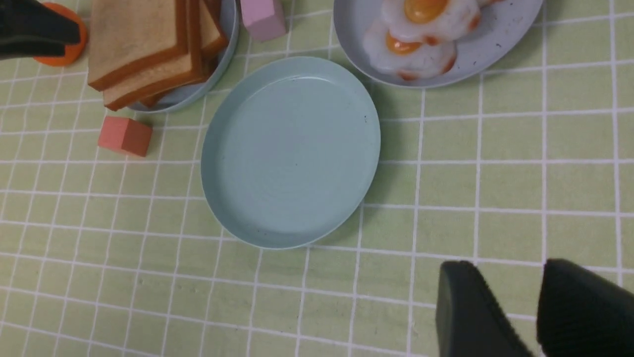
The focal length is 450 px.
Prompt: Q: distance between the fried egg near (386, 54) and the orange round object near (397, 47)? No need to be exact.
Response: Roughly 1 centimeter.

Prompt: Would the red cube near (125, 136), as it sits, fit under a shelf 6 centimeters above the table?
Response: Yep.

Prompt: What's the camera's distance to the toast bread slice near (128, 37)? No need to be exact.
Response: Roughly 46 centimeters.

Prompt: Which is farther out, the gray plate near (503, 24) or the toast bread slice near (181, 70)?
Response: The toast bread slice.

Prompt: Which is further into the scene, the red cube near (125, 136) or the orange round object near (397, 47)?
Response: The red cube.

